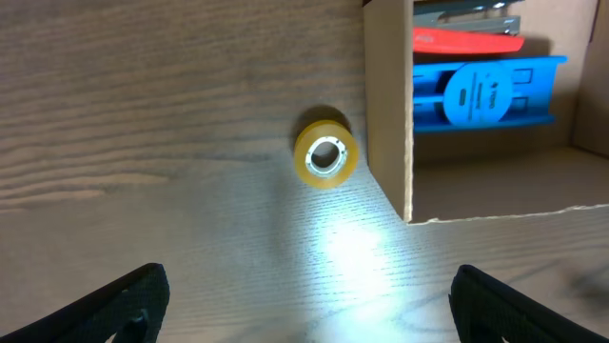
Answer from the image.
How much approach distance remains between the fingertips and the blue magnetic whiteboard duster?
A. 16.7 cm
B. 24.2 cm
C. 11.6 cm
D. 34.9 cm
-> A. 16.7 cm
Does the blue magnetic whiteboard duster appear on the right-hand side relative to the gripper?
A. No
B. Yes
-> B. Yes
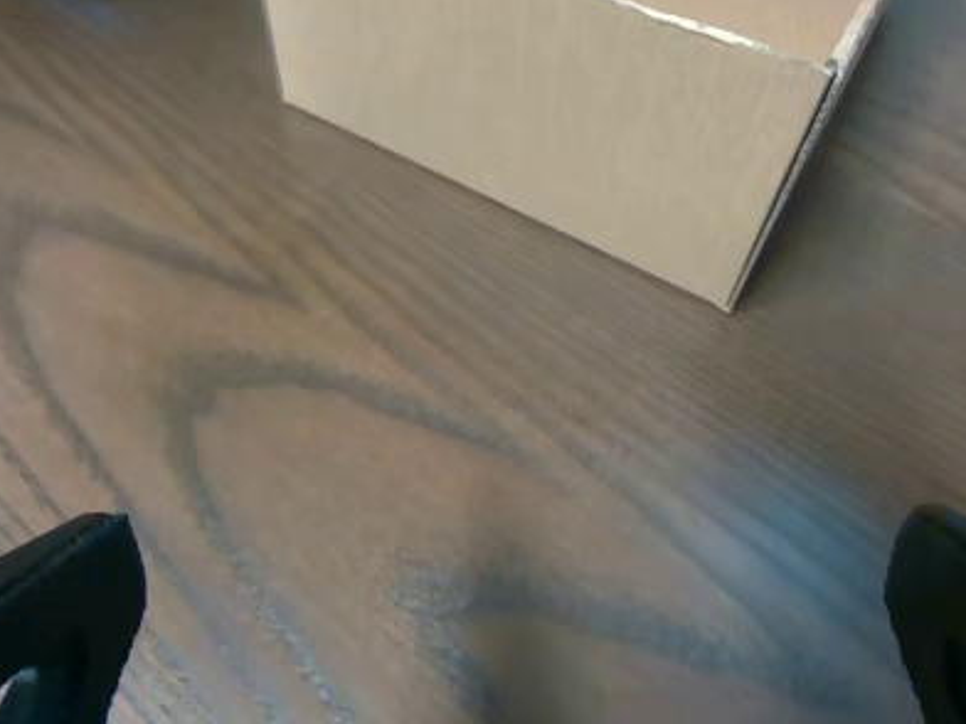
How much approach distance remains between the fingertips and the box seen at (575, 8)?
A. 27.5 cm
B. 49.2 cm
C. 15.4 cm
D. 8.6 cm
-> C. 15.4 cm
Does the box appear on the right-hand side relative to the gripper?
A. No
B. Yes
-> B. Yes
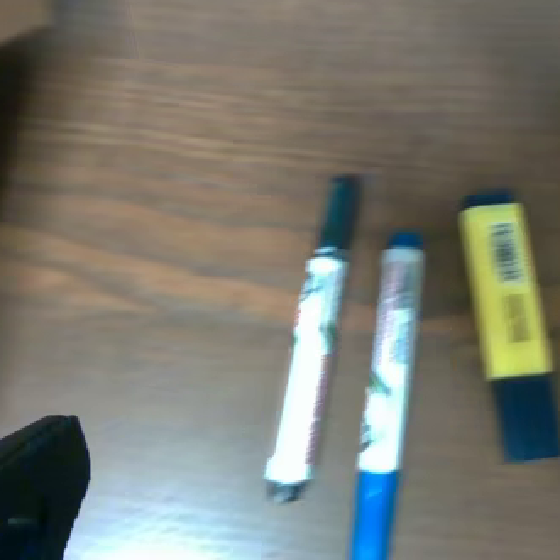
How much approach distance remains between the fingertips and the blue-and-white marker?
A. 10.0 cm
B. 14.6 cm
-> B. 14.6 cm
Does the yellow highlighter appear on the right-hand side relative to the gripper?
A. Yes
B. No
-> A. Yes
